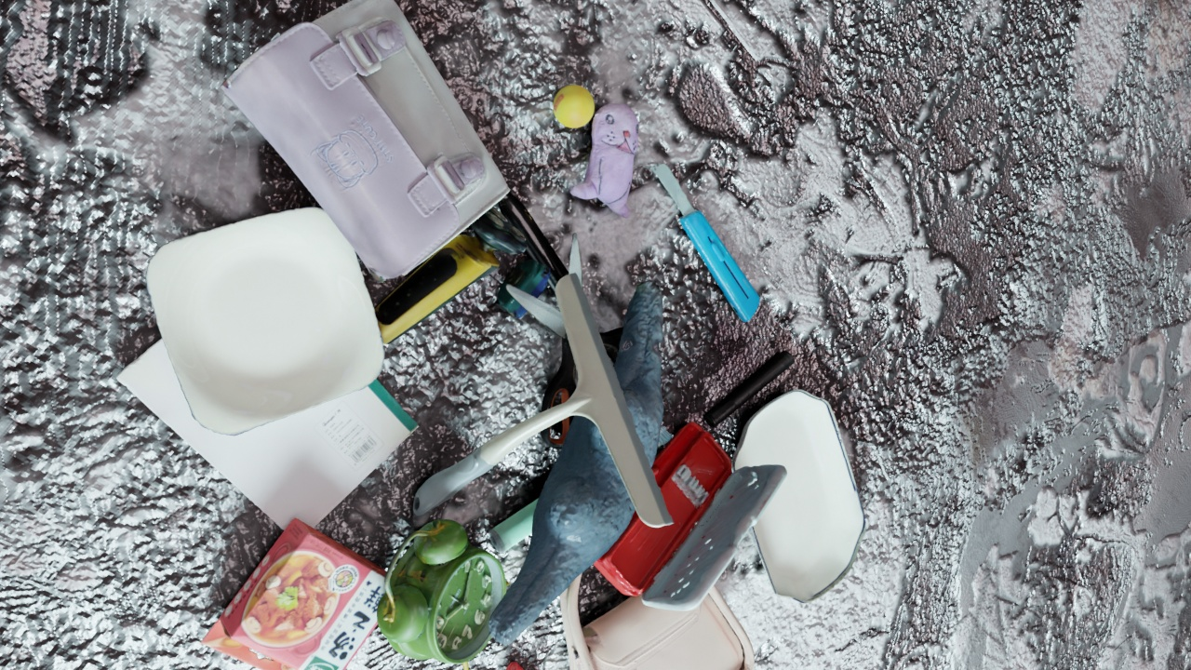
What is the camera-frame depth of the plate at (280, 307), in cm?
70.4
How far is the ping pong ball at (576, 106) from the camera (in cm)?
82.5
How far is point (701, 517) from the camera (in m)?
0.819
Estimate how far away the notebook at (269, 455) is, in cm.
73.7
